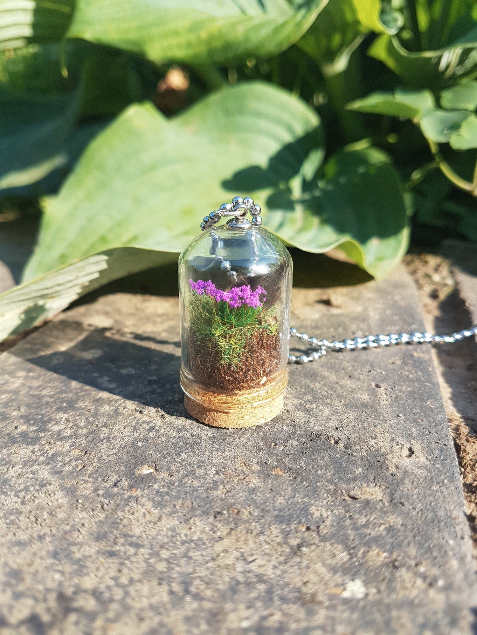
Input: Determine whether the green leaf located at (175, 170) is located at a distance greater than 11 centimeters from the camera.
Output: Yes.
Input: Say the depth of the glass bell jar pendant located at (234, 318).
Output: Approximately 14.3 centimeters.
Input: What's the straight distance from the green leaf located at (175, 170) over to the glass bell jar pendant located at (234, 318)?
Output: Approximately 7.1 centimeters.
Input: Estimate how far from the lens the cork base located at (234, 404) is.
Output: Approximately 14.5 centimeters.
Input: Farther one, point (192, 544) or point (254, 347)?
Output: Point (254, 347).
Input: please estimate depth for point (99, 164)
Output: Approximately 19.8 centimeters.
